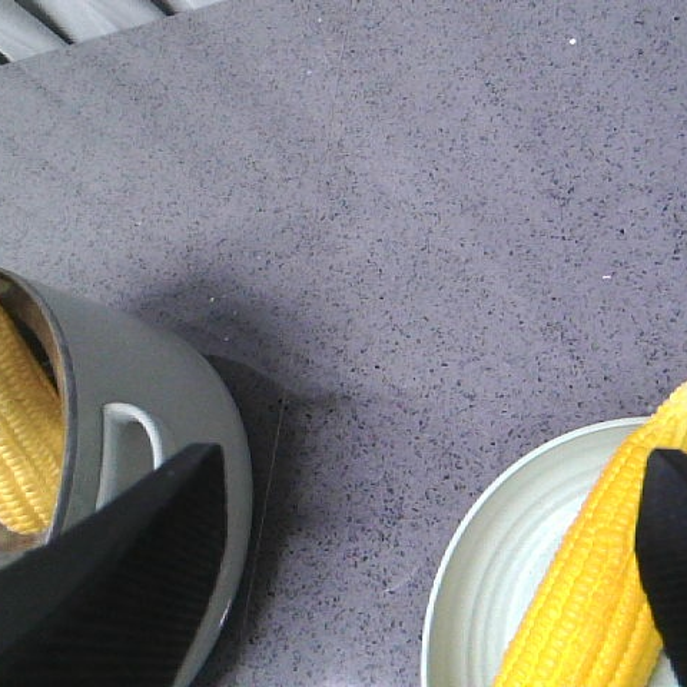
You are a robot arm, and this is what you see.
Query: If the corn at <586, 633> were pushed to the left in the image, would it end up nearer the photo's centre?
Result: yes
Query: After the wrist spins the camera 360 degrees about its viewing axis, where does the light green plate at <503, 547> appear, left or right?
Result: right
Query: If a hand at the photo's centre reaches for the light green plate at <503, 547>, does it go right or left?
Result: right
